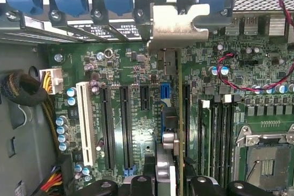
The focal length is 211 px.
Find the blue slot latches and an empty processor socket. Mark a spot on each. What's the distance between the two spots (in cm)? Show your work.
Blue slot latches: pixel (68, 1), depth ≈ 8.7 cm
Empty processor socket: pixel (266, 162), depth ≈ 23.6 cm
Offset across the image ≈ 19.7 cm
Depth offset = 23.6 - 8.7 = 14.9 cm
Distance = sqrt(offset across the image^2 + depth offset^2) = sqrt(19.7^2 + 14.9^2) = 24.7 cm
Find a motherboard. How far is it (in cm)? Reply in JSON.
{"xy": [126, 74], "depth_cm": 21.4}
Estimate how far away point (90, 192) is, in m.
0.093
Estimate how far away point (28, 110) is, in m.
0.174
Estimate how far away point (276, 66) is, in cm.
21.8
